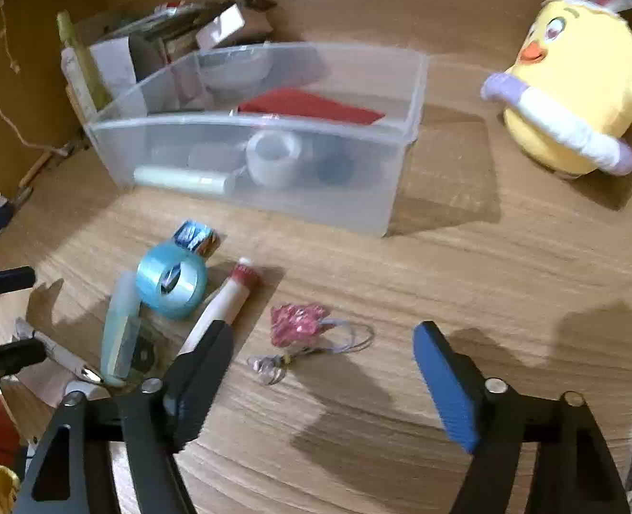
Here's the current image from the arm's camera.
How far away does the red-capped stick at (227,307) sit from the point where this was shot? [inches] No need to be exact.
About 6 inches
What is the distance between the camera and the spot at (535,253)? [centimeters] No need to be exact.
About 16 centimeters
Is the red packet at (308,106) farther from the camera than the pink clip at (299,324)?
Yes
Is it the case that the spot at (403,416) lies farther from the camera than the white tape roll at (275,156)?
No
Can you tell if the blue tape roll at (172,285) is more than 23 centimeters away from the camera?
No
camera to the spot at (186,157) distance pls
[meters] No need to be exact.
About 0.18 meters
